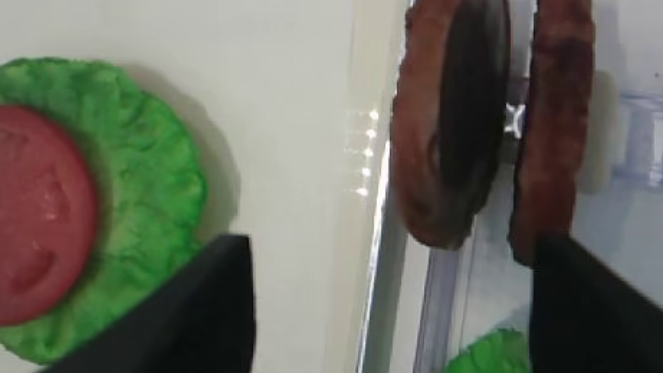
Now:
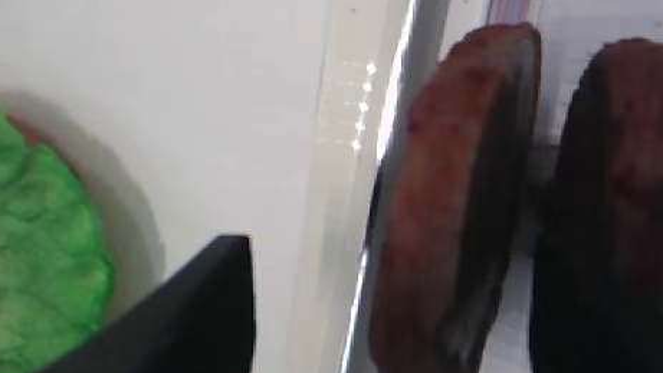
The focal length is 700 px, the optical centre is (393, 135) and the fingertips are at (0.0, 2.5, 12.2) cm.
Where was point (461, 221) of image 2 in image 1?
[439, 77]
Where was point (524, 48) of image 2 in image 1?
out of view
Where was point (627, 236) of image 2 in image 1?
[543, 77]
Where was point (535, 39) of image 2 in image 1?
out of view
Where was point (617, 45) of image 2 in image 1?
out of view
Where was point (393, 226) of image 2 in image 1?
[398, 85]
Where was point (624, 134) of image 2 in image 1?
[543, 20]
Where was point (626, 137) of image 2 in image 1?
[544, 21]
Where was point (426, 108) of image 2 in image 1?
[416, 11]
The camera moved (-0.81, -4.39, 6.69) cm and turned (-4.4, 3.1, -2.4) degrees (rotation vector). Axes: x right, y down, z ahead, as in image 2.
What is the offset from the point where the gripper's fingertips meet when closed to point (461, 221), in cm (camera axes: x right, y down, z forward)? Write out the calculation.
Match in image 1: (439, 77)
Lens distortion: small
Without the rotation = (439, 77) rotated by (4.4, -3.1, 2.4) degrees = (405, 24)
Parallax in y = 24 - 221 = -197 px
Pixels from centre = 24 - 135 = -111 px
Depth = (focal length * move down - pixels from centre * move ahead) / parallax = (700 * (-4.39) - (-111) * 6.69) / (-197) = (-3073 - (-742.59)) / (-197) = -2330.41 / (-197) = 11.8 cm
Right of the camera = (x - centre x) * depth / focal length = (461 - 393) * 11.8 / 700 = 1.1 cm
Down from the camera = (y - centre y) * depth / focal length = (221 - 135) * 11.8 / 700 = 1.4 cm
From the fingertips = (right, down, depth) - fingertips = (1.1, 1.4, 11.8) - (0.0, 2.5, 12.2) = (1.1, -1.1, -0.4) cm
Between the fingers? maybe
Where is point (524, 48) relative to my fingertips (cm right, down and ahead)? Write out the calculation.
Match in image 1: out of view, so can't triangulate
Depth ~ 14.8 cm
Right of the camera = (x - centre x) * depth / focal length = (524 - 393) * 14.8 / 700 = 2.8 cm
Down from the camera = (y - centre y) * depth / focal length = (48 - 135) * 14.8 / 700 = -1.8 cm
From the fingertips = (right, down, depth) - fingertips = (2.8, -1.8, 14.8) - (0.0, 2.5, 12.2) = (2.8, -4.3, 2.6) cm
Between the fingers? no
